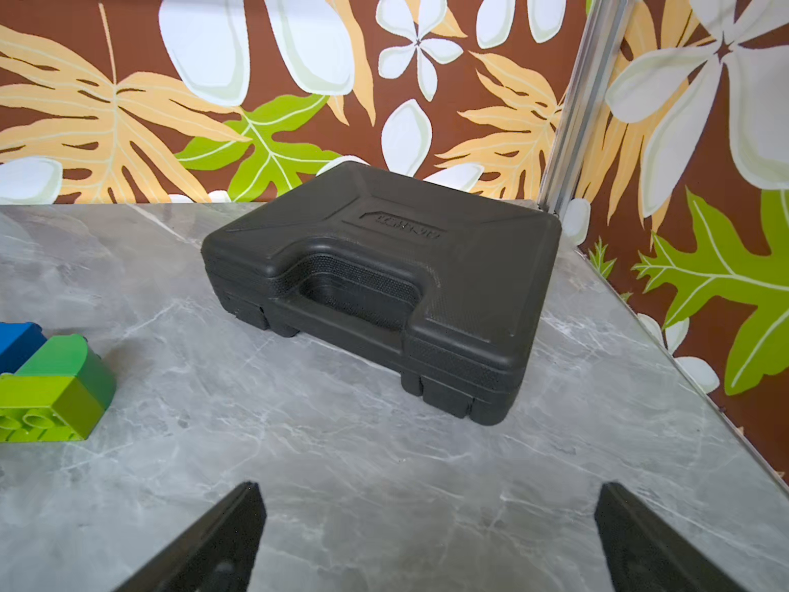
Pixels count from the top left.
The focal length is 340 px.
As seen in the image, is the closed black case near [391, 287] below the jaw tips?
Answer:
No.
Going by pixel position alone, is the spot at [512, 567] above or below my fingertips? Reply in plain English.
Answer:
In the photo, the spot at [512, 567] is below the fingertips.
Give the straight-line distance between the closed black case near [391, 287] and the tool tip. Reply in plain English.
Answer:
That's about 15.2 centimeters.
